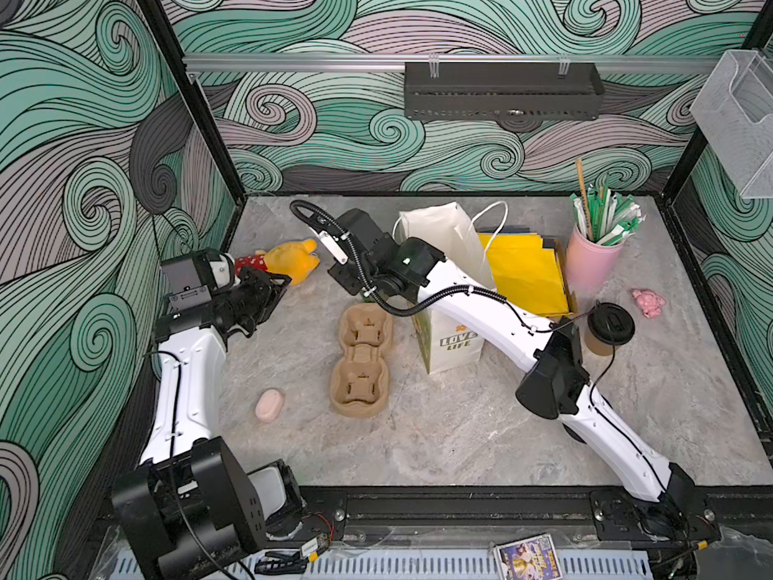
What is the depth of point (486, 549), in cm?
71.8
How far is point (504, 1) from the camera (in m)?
0.888
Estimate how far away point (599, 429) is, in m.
0.619
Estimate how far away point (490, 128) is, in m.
1.137
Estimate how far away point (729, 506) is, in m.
0.757
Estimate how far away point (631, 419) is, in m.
0.852
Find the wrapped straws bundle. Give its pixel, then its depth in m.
(605, 217), 0.963 m
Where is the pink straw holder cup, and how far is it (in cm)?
(590, 265), 101.6 cm
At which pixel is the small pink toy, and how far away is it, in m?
(650, 303), 0.974 m
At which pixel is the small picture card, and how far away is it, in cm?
(531, 561), 69.3 cm
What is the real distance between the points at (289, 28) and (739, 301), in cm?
113.3
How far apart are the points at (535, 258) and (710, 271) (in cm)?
44.7
